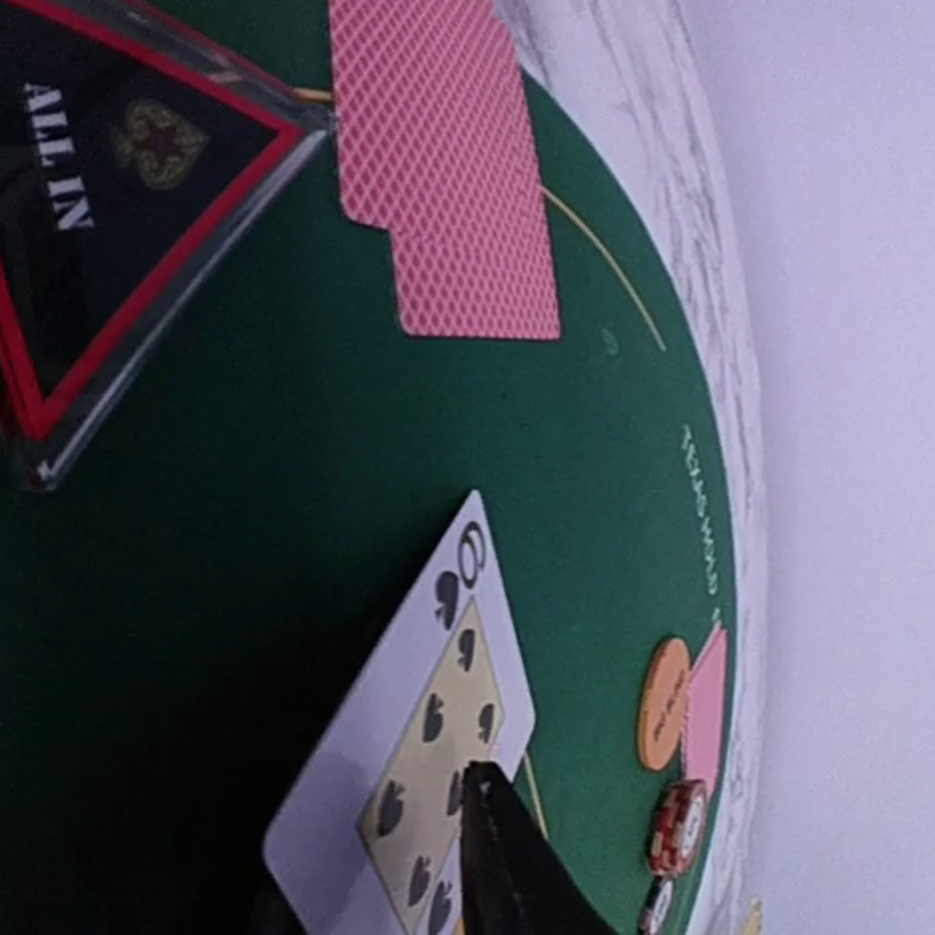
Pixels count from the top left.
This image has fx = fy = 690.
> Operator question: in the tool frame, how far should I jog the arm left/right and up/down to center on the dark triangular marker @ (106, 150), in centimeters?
3.3 cm to the left; 8.8 cm up
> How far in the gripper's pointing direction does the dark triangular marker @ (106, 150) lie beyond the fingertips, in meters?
about 0.020 m
